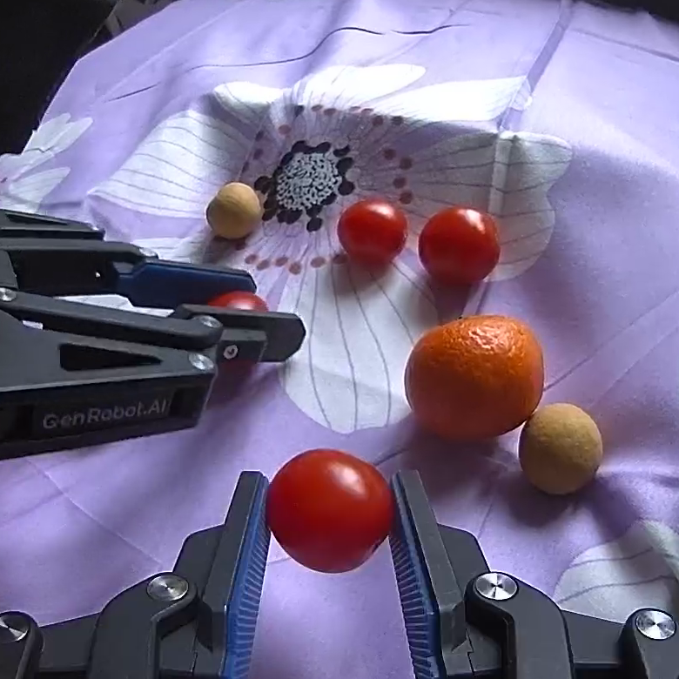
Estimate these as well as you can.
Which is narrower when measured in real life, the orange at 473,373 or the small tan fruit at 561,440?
The small tan fruit.
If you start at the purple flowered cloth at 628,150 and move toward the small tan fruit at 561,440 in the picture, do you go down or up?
Down.
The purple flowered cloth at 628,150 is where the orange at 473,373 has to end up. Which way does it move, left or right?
Right.
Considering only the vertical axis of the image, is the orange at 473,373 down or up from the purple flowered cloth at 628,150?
Down.
